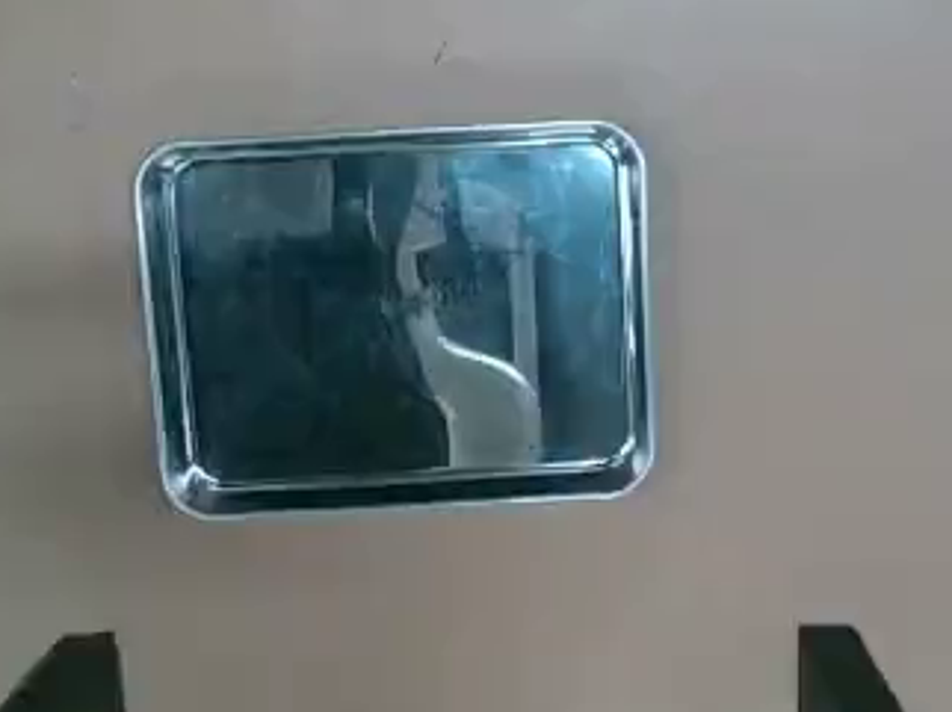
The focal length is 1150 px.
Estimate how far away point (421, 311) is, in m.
0.616
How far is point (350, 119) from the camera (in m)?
0.608
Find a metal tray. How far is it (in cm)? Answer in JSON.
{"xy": [400, 317], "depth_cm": 61.6}
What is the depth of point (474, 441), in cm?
62.7
